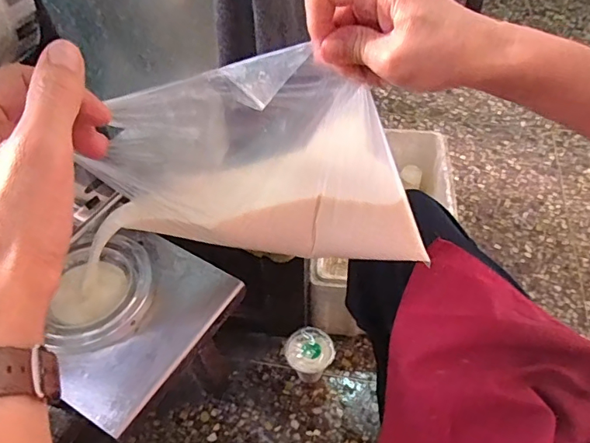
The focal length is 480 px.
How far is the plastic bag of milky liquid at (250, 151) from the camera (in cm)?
39.2
